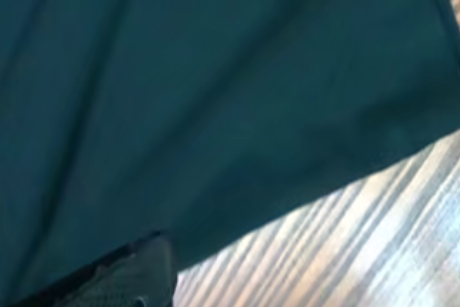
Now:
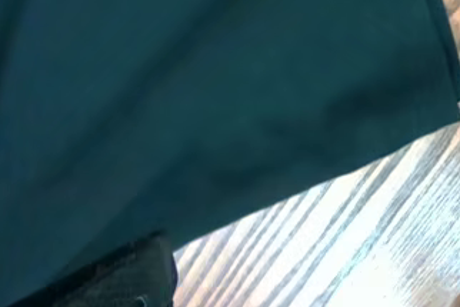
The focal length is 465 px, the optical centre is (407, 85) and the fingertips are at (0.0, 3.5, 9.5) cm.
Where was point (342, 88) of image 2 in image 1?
[371, 98]
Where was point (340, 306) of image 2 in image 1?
[374, 297]
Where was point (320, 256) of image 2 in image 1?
[356, 250]
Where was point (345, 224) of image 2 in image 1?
[377, 220]
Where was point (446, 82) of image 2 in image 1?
out of view
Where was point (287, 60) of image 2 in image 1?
[324, 75]
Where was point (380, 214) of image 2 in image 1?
[408, 211]
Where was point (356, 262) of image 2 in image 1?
[388, 255]
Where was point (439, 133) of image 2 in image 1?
[457, 135]
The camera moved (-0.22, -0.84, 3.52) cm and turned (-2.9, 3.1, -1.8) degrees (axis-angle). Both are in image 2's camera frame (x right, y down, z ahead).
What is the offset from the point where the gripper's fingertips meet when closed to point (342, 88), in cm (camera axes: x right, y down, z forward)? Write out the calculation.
Match in image 1: (371, 98)
Lens distortion: small
With the camera's turn undone = (371, 98) rotated by (2.9, -3.1, 1.8) degrees = (346, 73)
Disparity in y = 73 - 88 = -15 px
Pixels from centre = 73 - 85 = -12 px
Depth = (focal length * move down - pixels from centre * move ahead) / disparity = (465 * (-0.84) - (-12) * 3.52) / (-15) = (-390.6 - (-42.24)) / (-15) = -348.36 / (-15) = 23.2 cm
Right of the camera = (x - centre x) * depth / focal length = (342 - 407) * 23.2 / 465 = -3.2 cm
Down from the camera = (y - centre y) * depth / focal length = (88 - 85) * 23.2 / 465 = 0.1 cm
From the fingertips = (right, down, depth) - fingertips = (-3.2, 0.1, 23.2) - (0.0, 3.5, 9.5) = (-3.2, -3.4, 13.7) cm
Would closing now pinch that exact spot? no
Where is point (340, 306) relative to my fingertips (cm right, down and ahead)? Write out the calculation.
Match in image 1: (374, 297)
Lens distortion: small
With the camera's turn undone = (374, 297) rotated by (2.9, -3.1, 1.8) degrees = (343, 269)
Disparity in y = 269 - 306 = -37 px
Pixels from centre = 269 - 85 = 184 px
Depth = (focal length * move down - pixels from centre * move ahead) / disparity = (465 * (-0.84) - 184 * 3.52) / (-37) = (-390.6 - 647.68) / (-37) = -1038.28 / (-37) = 28.1 cm
Right of the camera = (x - centre x) * depth / focal length = (340 - 407) * 28.1 / 465 = -4.0 cm
Down from the camera = (y - centre y) * depth / focal length = (306 - 85) * 28.1 / 465 = 13.4 cm
From the fingertips = (right, down, depth) - fingertips = (-4.0, 13.4, 28.1) - (0.0, 3.5, 9.5) = (-4.0, 9.9, 18.6) cm
Would closing now pinch that exact spot? no
